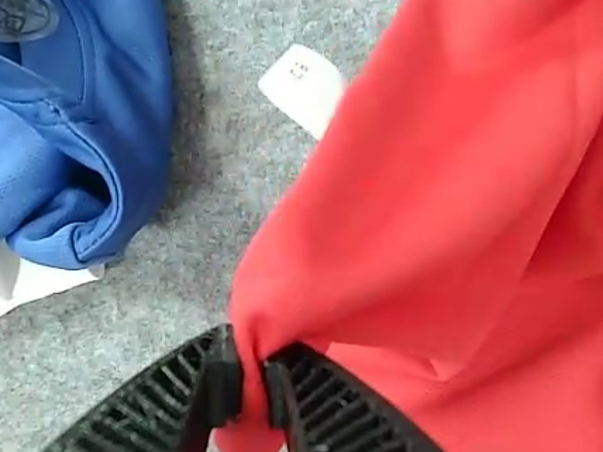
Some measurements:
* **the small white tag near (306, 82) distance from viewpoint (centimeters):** 21.3
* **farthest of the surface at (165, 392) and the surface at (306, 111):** surface at (306, 111)
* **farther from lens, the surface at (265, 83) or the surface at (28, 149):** surface at (265, 83)
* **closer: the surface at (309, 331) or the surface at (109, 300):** surface at (309, 331)
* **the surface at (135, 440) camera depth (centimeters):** 9.2
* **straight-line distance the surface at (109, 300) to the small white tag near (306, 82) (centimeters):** 10.2
